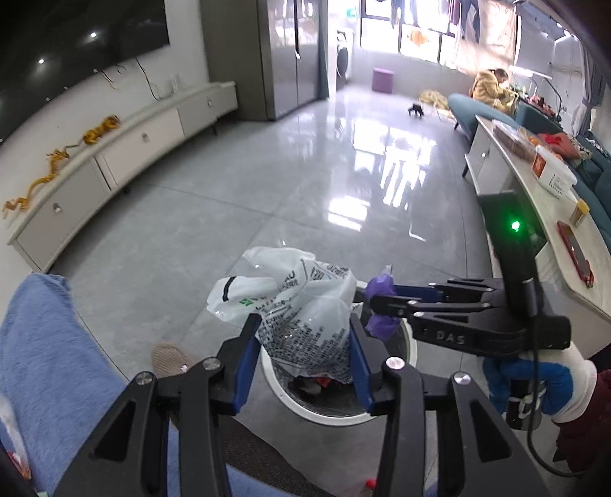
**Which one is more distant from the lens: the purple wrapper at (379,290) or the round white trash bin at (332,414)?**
The round white trash bin

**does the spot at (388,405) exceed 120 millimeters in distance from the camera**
Nope

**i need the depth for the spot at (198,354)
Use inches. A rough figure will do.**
About 23 inches

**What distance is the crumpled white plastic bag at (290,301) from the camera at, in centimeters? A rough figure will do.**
About 12 centimeters

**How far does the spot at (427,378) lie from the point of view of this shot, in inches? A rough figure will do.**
About 3 inches

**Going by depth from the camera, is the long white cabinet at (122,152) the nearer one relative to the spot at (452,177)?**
Yep

